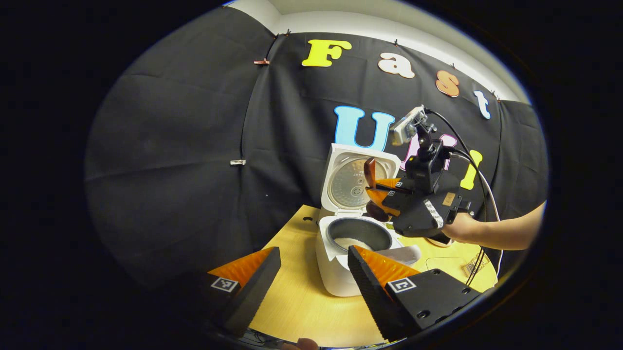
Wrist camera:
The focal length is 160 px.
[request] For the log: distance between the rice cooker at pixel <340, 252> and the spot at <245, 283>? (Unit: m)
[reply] 0.306
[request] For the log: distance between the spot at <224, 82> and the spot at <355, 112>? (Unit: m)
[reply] 0.701
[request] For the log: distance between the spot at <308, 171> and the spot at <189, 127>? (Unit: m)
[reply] 0.667
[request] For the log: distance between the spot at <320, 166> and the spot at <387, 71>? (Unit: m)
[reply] 0.779
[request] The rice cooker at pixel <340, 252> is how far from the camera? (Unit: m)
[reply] 0.329
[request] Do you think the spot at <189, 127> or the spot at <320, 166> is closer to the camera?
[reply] spot at <189, 127>
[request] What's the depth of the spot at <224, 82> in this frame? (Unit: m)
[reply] 0.531
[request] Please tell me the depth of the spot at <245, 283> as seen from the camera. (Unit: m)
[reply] 0.072
